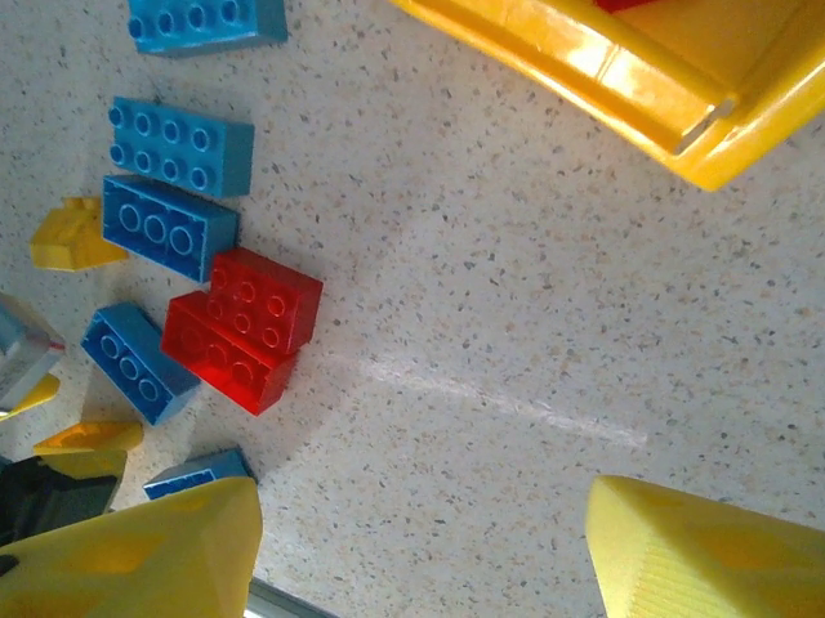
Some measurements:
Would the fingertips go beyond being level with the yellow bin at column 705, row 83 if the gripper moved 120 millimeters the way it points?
yes
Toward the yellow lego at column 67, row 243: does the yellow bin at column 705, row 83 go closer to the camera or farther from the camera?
farther
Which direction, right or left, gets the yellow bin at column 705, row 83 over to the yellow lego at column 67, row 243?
left
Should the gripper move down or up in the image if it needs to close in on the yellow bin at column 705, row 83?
up
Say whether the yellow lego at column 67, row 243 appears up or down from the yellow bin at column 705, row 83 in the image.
down
